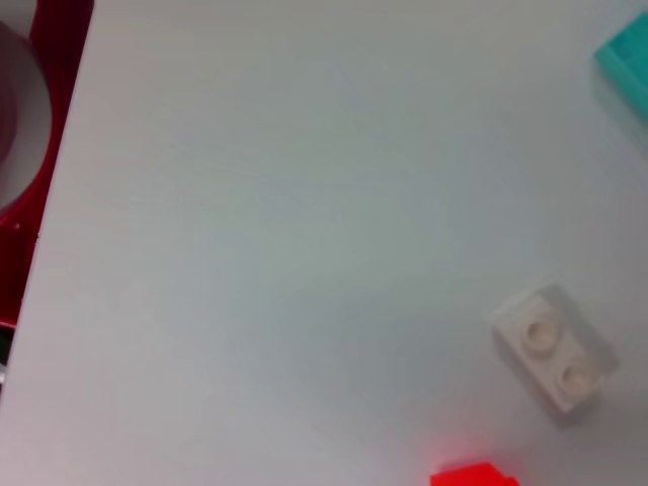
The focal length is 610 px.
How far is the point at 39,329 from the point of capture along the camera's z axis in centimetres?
18.4

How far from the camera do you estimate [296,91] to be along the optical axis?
186 millimetres

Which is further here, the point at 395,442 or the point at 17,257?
the point at 17,257

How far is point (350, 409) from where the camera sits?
183 millimetres

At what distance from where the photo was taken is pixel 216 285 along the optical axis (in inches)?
7.27

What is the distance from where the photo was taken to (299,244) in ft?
0.606

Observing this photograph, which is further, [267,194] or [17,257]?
[17,257]

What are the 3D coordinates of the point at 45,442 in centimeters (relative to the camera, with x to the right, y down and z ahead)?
(-8.4, 5.8, 18.3)

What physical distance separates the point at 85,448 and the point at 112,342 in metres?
0.032

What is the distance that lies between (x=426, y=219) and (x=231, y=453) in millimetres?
91

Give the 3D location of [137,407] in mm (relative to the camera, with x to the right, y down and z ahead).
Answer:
(-57, 48, 183)

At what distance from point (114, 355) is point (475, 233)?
0.114 meters

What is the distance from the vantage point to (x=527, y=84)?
18.6cm

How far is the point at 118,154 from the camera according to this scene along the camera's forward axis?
0.186 m

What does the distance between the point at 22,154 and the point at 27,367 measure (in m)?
0.480

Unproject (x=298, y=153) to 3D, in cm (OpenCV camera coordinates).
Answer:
(-1.0, -2.8, 18.6)

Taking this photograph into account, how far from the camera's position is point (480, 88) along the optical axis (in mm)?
186

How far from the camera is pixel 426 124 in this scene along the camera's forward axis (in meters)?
0.186

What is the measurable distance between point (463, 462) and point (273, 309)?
0.236ft

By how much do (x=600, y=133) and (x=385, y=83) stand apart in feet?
0.217

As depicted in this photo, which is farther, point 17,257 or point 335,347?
point 17,257
